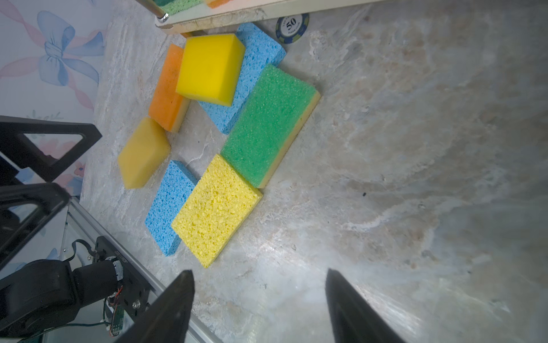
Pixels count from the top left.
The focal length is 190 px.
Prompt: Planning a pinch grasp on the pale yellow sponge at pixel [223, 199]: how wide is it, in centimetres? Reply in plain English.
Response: The pale yellow sponge at pixel [223, 199] is roughly 7.6 cm across.

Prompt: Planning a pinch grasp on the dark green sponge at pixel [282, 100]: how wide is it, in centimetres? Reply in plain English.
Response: The dark green sponge at pixel [282, 100] is roughly 6.9 cm across.

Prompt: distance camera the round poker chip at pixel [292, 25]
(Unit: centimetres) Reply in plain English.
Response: The camera sees the round poker chip at pixel [292, 25] at a depth of 22.2 cm.

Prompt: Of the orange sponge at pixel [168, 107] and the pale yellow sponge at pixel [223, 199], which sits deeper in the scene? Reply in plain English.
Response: Out of the orange sponge at pixel [168, 107] and the pale yellow sponge at pixel [223, 199], the one further from the camera is the orange sponge.

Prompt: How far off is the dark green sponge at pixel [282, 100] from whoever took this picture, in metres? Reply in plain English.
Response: From the viewpoint of this photo, the dark green sponge at pixel [282, 100] is 0.205 m away.

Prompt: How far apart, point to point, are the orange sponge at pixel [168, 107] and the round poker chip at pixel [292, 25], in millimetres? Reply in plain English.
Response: distance from the orange sponge at pixel [168, 107] to the round poker chip at pixel [292, 25] is roughly 208 mm

